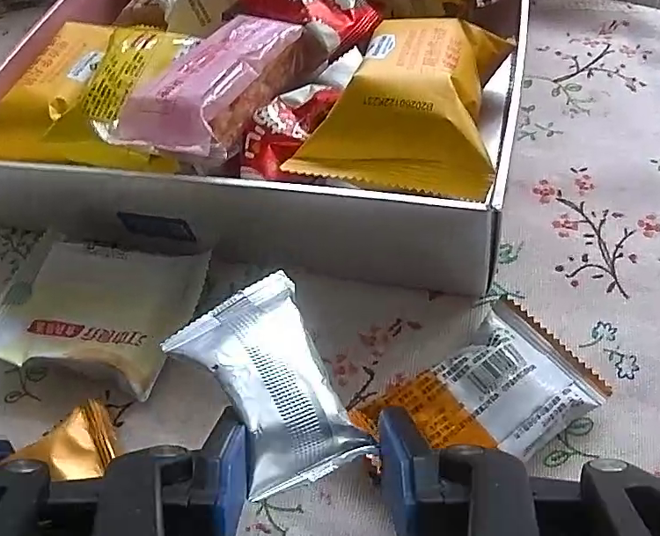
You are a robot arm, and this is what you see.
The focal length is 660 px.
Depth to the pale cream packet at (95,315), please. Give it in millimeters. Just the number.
233
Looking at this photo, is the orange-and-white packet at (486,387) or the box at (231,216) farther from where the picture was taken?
box
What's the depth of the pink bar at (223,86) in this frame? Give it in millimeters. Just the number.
225
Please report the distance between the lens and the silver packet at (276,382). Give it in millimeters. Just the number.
135
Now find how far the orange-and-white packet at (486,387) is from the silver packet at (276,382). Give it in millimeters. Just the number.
85
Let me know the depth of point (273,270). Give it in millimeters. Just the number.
246
